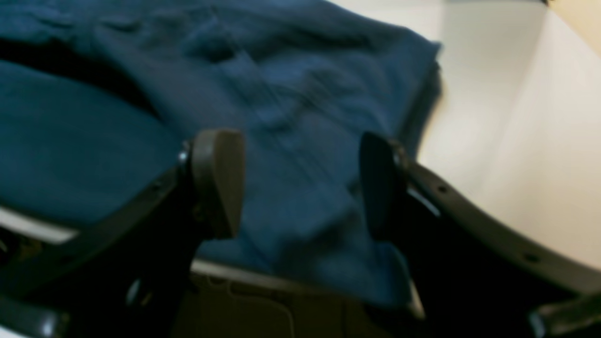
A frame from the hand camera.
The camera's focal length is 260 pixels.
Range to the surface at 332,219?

180 millimeters

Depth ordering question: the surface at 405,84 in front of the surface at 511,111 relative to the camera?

Yep

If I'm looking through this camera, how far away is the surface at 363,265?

179 millimeters

